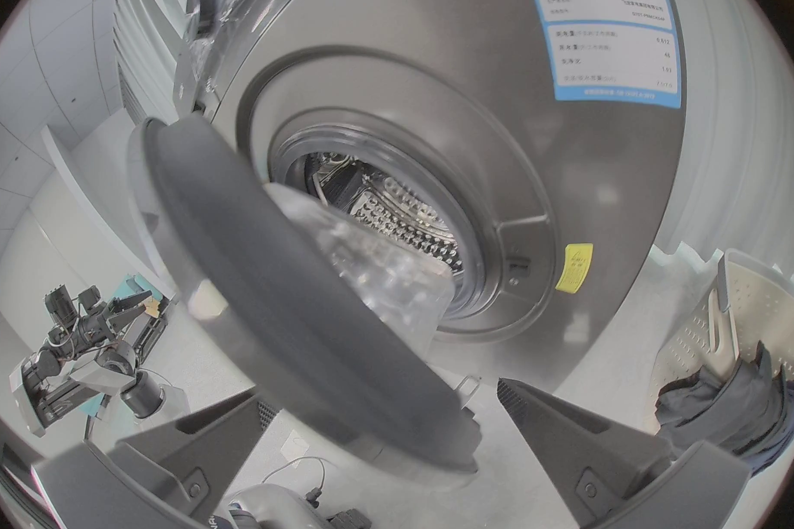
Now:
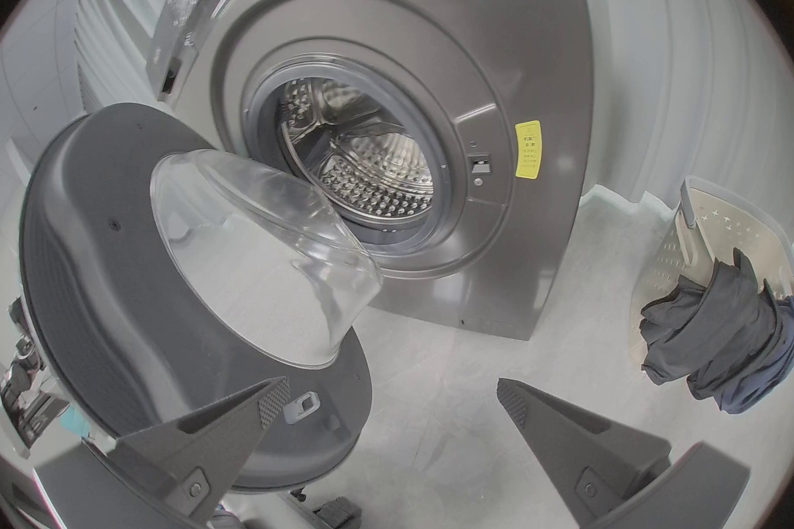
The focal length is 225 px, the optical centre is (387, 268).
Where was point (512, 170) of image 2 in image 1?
[552, 279]
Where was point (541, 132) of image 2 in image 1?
[591, 255]
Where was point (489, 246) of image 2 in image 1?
[516, 331]
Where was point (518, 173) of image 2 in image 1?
[558, 286]
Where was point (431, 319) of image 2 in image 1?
[451, 368]
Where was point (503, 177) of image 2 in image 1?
[540, 281]
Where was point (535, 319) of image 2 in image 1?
[555, 388]
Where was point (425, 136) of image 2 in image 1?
[461, 231]
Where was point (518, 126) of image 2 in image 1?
[568, 247]
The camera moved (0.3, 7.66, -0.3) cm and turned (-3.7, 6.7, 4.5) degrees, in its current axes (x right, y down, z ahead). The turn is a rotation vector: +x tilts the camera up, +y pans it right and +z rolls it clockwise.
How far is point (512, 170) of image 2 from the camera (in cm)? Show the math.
Same point in image 1: (552, 279)
Lens distortion: too large to triangulate
Depth ≈ 17.7 cm
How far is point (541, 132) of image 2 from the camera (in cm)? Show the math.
Same point in image 1: (591, 255)
Lens distortion: too large to triangulate
Depth ≈ 13.8 cm
